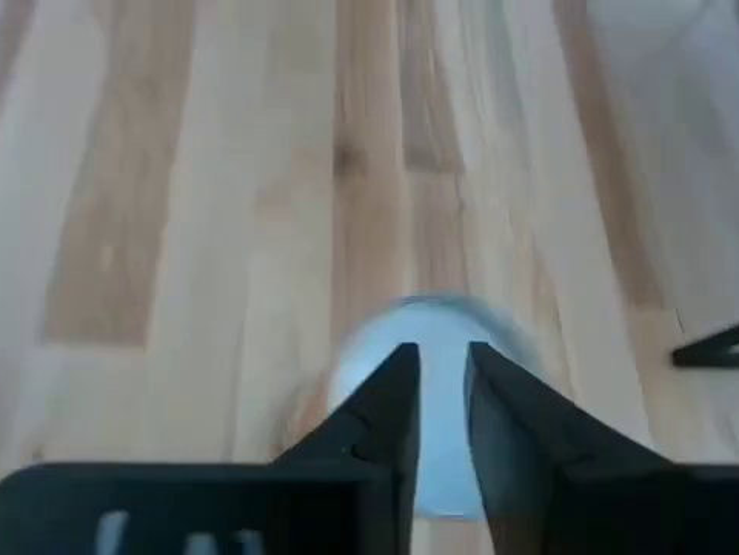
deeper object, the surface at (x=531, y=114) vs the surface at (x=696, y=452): the surface at (x=531, y=114)
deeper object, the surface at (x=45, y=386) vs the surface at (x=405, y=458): the surface at (x=45, y=386)
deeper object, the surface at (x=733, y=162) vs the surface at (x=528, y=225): the surface at (x=733, y=162)
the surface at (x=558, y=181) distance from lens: 32.6 centimetres
